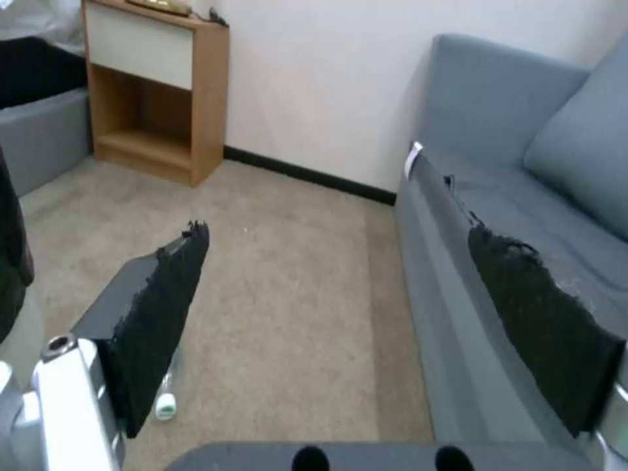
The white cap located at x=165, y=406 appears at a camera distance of 21.1 inches.
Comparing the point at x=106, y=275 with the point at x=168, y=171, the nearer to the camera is the point at x=106, y=275.
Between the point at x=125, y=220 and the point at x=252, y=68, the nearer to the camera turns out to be the point at x=125, y=220.
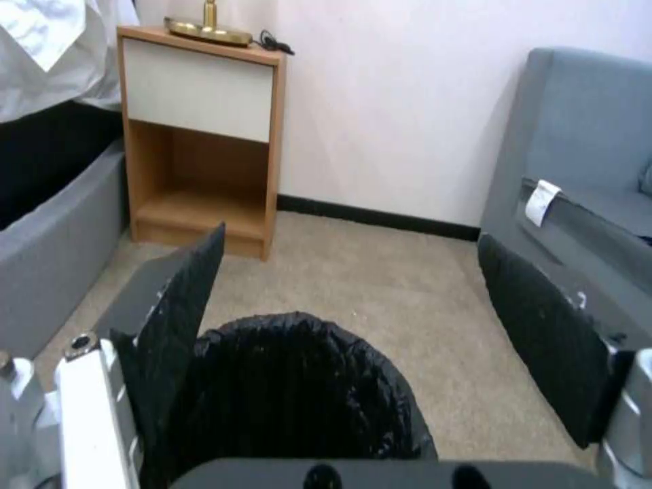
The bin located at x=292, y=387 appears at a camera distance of 15.8 inches.
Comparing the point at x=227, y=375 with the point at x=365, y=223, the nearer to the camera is the point at x=227, y=375.
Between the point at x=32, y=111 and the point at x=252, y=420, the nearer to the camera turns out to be the point at x=252, y=420.
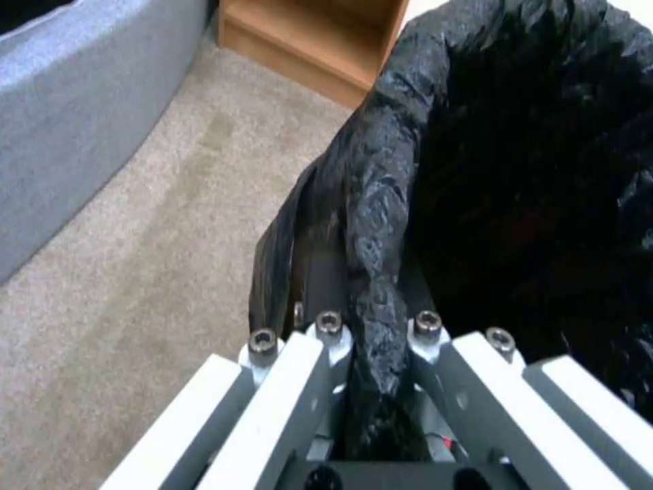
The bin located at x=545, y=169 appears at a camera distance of 7.8 inches.
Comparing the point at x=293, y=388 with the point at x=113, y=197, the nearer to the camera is the point at x=293, y=388.
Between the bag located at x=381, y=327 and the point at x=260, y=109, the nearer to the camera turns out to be the bag located at x=381, y=327.
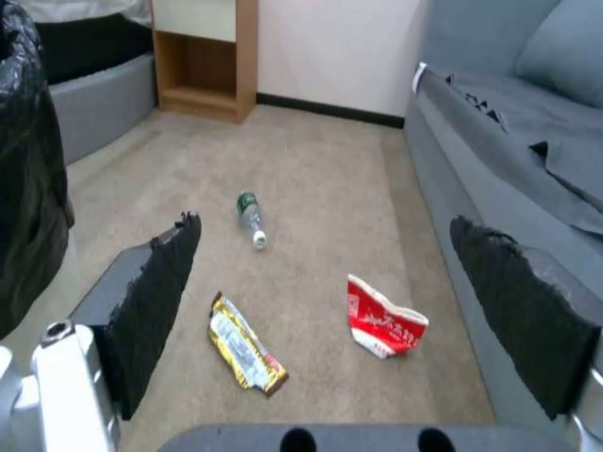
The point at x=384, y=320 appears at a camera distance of 23.9 inches.
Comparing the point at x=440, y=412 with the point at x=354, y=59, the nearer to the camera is the point at x=440, y=412.
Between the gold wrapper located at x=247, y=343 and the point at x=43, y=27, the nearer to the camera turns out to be the gold wrapper located at x=247, y=343.
